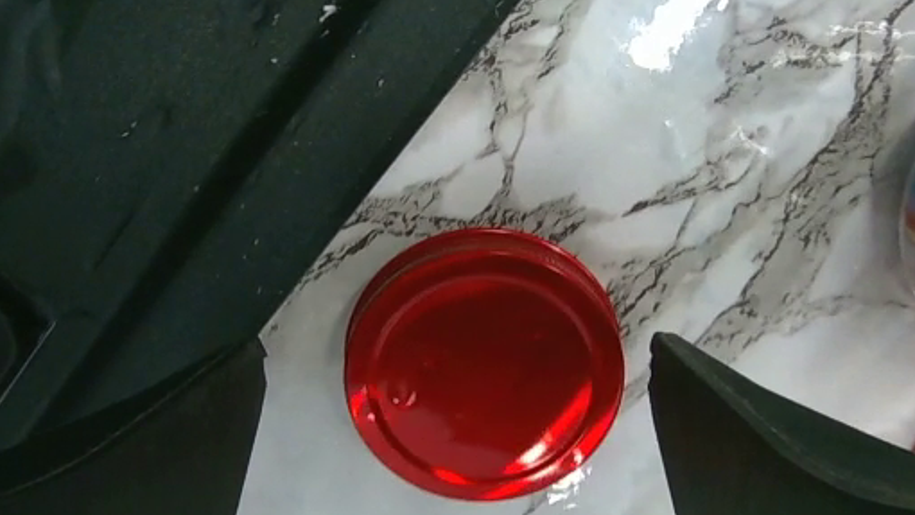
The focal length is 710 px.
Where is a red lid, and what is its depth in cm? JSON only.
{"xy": [487, 357], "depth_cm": 15.1}
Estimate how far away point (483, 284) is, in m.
0.146
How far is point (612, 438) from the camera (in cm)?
17.5
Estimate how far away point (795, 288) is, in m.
0.165
